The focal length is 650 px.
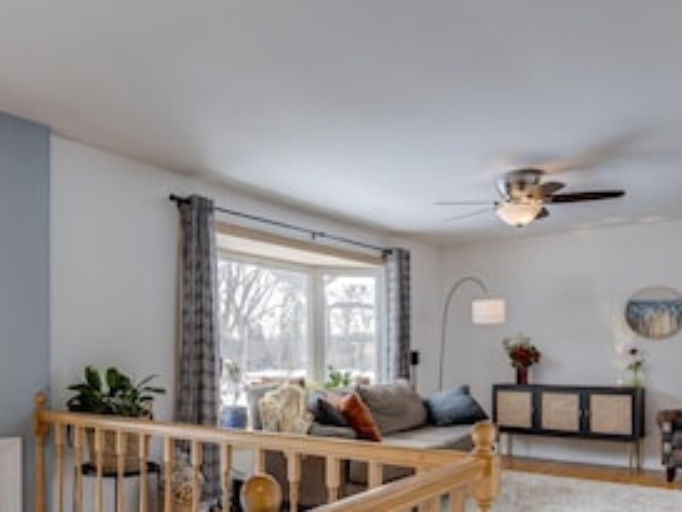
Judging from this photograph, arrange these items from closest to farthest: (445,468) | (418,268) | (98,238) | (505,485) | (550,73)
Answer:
(445,468)
(550,73)
(98,238)
(505,485)
(418,268)

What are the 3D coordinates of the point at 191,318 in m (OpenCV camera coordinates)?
(-1.07, 0.45, 4.43)

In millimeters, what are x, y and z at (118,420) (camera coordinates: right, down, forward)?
(-1101, 814, 2982)

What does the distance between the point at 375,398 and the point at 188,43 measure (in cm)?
356

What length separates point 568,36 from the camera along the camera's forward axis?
2940 millimetres

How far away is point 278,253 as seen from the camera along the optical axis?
6101mm

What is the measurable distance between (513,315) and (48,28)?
6.14 meters

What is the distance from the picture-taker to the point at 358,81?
325cm

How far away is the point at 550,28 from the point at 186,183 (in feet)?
8.86

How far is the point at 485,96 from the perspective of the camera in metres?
3.52

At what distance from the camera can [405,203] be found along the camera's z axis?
19.0ft

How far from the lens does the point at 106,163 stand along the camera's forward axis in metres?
4.13

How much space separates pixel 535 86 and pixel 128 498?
3.11 m

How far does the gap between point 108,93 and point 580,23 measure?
82.6 inches

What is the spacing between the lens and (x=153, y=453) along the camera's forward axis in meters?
4.01

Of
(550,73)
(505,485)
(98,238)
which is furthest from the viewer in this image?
(505,485)

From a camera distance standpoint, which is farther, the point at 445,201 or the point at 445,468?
the point at 445,201

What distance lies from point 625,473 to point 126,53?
602 centimetres

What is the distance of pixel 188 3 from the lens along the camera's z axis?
97.3 inches

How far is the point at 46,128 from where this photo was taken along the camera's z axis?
3691 millimetres

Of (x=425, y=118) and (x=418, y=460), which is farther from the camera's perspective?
(x=425, y=118)

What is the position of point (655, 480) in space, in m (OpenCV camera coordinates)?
(2.83, 2.11, 6.14)
